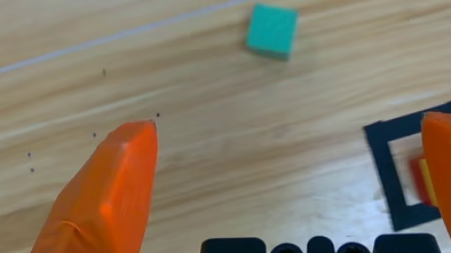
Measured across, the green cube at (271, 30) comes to 0.040 m.
